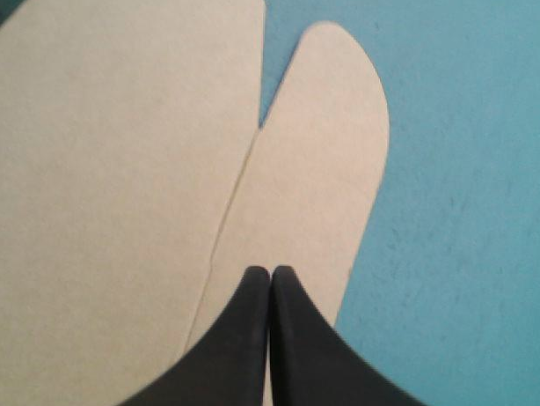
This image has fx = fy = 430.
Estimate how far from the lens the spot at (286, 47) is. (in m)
It's roughly 0.320 m from the lens.

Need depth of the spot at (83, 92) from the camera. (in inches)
11.6 in, roughly.

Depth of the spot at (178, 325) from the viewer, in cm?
Somewhere near 30.3 cm.

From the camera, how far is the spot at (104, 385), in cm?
The camera is 29.4 cm from the spot at (104, 385).

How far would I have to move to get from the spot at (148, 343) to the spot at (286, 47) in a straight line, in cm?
They're about 23.2 cm apart.

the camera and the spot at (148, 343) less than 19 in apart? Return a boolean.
true

